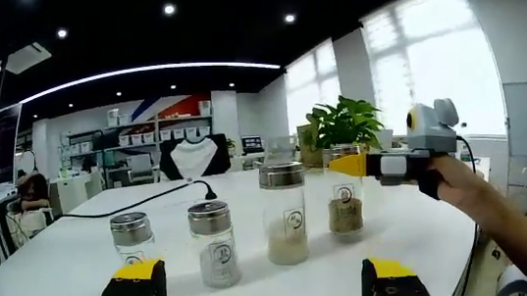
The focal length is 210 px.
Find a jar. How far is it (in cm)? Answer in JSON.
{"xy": [282, 180], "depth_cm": 22.8}
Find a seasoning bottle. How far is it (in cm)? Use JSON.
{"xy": [344, 187], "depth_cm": 26.0}
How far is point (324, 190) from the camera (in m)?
0.607
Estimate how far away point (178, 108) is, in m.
4.961
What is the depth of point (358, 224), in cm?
26.8
